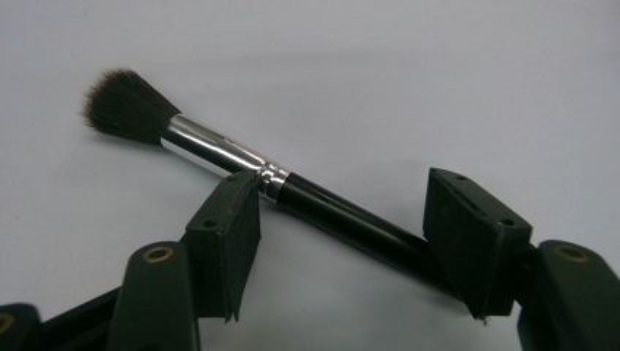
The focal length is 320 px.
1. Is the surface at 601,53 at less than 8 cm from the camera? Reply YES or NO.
NO
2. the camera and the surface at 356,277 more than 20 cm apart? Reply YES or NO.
NO
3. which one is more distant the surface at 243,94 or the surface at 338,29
surface at 338,29
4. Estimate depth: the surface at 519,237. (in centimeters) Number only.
6
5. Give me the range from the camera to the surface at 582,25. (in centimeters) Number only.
16
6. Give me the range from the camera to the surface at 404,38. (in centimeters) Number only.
15
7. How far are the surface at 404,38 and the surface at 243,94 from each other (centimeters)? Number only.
8
